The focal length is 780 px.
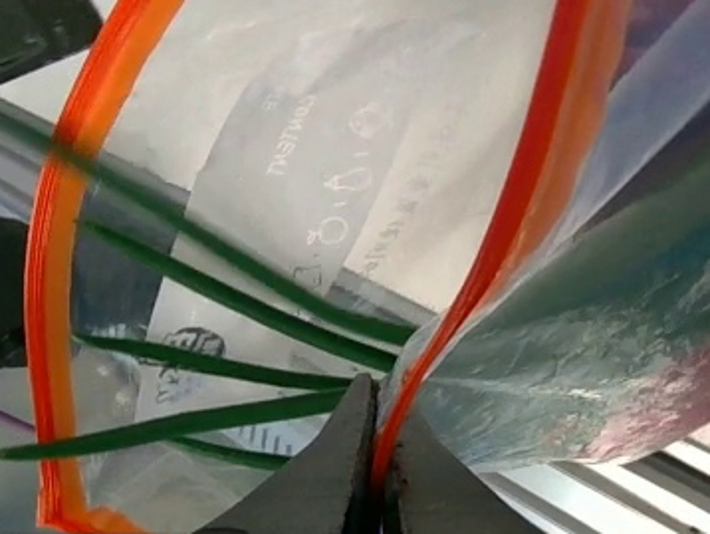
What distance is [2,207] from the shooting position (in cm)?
68.1

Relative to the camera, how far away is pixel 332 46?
16.08 inches

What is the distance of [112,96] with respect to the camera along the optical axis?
0.581 feet

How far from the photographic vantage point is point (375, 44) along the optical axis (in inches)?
15.81

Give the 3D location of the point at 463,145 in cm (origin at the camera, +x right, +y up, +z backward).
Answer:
(5.4, 6.4, -39.3)

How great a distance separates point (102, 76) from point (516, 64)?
0.24m

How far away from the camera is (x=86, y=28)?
17.7 cm

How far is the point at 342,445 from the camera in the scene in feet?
0.38

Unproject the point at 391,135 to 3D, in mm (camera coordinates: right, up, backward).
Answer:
(18, 71, -406)

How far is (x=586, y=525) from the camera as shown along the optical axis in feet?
1.27

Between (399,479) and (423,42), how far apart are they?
0.33m

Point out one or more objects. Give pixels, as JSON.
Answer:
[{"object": "orange-red zipper", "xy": [64, 205]}]

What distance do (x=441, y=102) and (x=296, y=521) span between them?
33.3 centimetres

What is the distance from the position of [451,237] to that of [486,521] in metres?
0.32

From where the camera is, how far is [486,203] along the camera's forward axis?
392 millimetres
